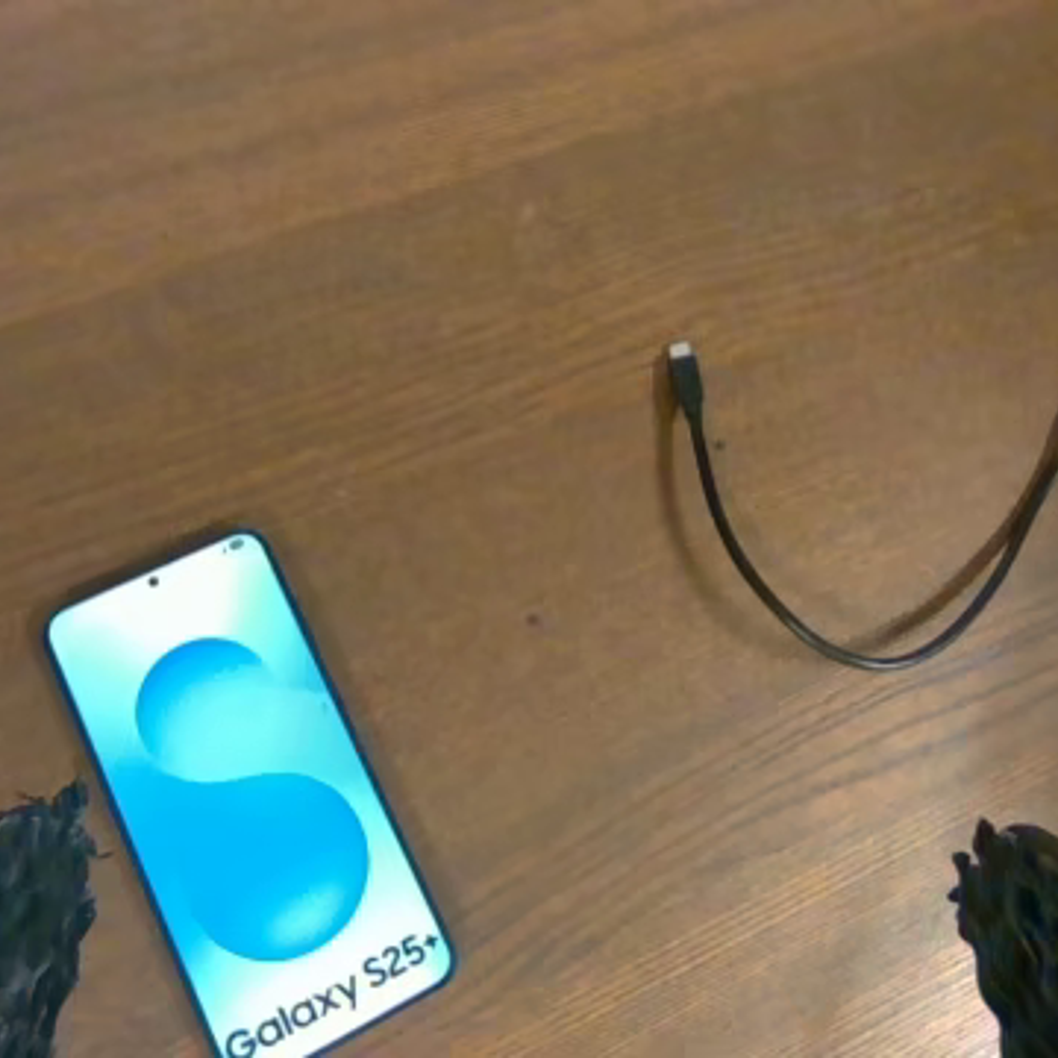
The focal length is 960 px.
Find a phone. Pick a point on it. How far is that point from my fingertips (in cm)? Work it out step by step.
Where the fingertips would meet: pixel (535, 868), depth ≈ 9.5 cm
Phone: pixel (280, 877), depth ≈ 29.4 cm
Ahead = object depth - fingertip depth = 29.4 - 9.5 = 19.9 cm
Right of the fingertips ≈ -8.1 cm
Down from the fingertips ≈ 7.3 cm
Straight-line distance = sqrt(ahead^2 + right^2 + down^2) = sqrt(19.9^2 + (-8.1)^2 + 7.3^2) = 22.7 cm
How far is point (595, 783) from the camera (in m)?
0.323
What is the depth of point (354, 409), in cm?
34.4
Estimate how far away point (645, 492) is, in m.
0.352
